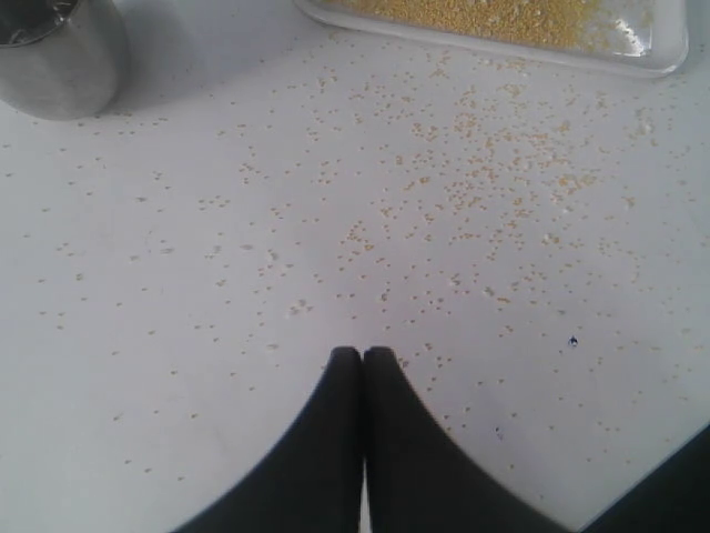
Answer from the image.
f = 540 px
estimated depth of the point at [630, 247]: 32 cm
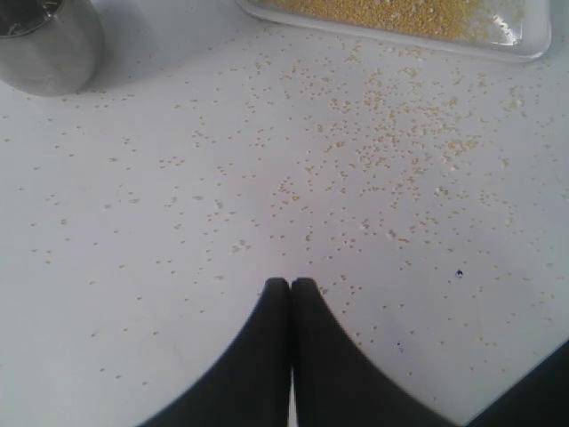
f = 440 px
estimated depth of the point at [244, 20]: 34 cm
